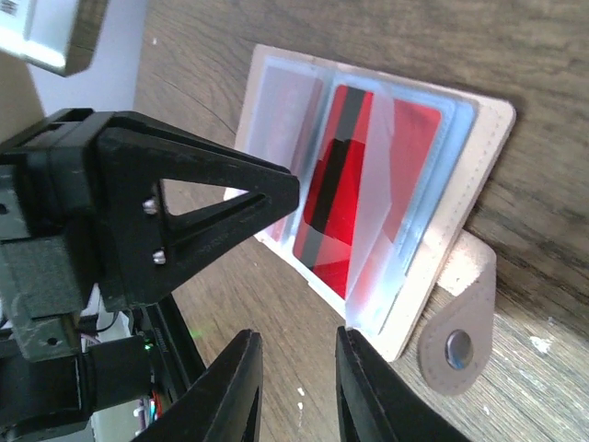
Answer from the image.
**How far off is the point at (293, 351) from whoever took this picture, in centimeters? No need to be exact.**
The point at (293, 351) sits about 20 cm away.

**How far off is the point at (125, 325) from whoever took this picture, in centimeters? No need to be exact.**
The point at (125, 325) sits about 46 cm away.

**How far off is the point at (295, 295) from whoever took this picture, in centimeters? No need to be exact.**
The point at (295, 295) sits about 20 cm away.

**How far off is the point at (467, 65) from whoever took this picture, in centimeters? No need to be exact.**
The point at (467, 65) sits about 12 cm away.

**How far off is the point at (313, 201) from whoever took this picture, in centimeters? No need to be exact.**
The point at (313, 201) sits about 17 cm away.

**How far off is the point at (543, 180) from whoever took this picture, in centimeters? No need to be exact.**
The point at (543, 180) sits about 10 cm away.

